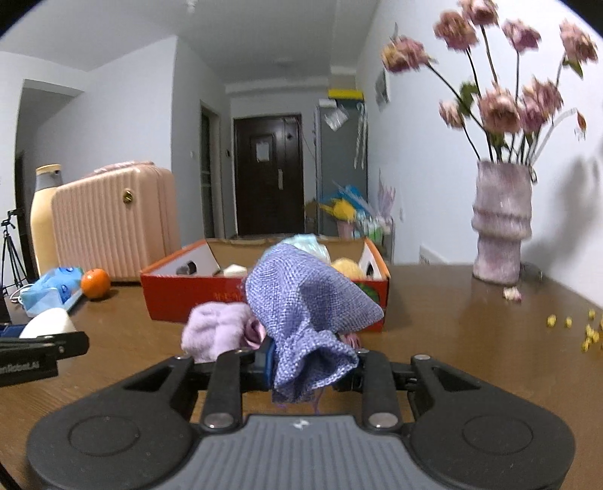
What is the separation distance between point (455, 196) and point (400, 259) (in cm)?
84.6

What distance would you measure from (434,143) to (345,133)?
178.1 centimetres

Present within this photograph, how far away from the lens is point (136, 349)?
0.943 feet

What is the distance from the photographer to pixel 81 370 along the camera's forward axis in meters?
0.233

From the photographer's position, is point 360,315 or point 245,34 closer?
point 360,315

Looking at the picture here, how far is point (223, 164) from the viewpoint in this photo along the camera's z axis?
3.962 metres

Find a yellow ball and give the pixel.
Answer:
(347,268)

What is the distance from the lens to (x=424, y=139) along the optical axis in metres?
1.265

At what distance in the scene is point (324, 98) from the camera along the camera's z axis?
4.013 meters

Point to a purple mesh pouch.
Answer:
(302, 302)

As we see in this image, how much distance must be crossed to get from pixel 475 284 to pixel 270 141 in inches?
179.20

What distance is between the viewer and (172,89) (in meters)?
2.165

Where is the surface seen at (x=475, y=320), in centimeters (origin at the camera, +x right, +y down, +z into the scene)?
(24.1, 6.8, 33.4)

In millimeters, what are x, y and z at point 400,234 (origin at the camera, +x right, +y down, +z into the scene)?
(674, -258, 1841)

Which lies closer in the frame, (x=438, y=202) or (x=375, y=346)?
(x=375, y=346)

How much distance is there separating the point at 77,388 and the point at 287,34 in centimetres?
348.8

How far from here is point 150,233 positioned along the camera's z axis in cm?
47.0

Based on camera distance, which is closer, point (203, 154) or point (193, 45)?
point (193, 45)

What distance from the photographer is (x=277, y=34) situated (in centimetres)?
228.1
